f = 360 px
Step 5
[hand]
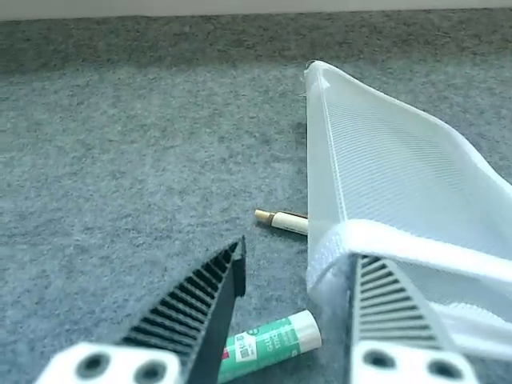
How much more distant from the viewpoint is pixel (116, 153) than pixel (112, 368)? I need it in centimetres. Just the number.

22

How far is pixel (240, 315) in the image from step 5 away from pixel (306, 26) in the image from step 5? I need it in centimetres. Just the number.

33

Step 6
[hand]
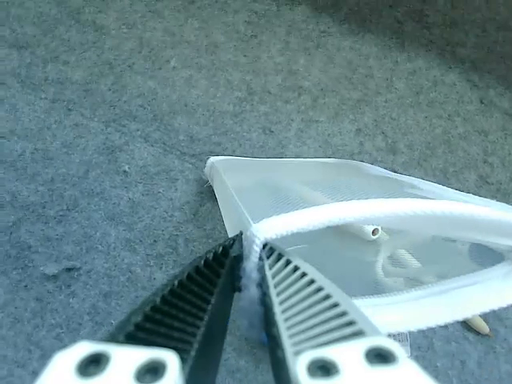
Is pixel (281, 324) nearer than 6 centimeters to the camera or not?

no

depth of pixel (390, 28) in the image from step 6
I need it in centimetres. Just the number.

37

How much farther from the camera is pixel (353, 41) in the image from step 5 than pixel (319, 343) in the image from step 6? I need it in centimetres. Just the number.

30

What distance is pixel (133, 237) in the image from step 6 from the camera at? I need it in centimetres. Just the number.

31

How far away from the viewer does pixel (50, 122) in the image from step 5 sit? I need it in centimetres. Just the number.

31

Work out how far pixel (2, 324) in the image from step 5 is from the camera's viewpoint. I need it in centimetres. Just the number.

21

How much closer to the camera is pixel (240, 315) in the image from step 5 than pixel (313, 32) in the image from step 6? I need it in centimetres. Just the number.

15

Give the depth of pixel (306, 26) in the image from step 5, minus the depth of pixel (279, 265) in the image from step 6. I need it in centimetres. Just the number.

29

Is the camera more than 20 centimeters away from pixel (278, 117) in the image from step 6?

yes

